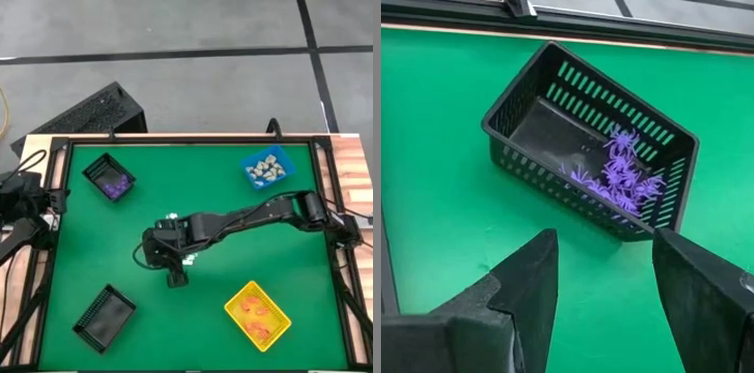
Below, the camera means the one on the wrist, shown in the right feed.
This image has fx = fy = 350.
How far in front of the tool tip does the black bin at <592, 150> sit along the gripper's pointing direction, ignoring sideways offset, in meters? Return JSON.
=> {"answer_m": 0.206}
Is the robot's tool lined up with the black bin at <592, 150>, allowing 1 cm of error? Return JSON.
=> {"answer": false}
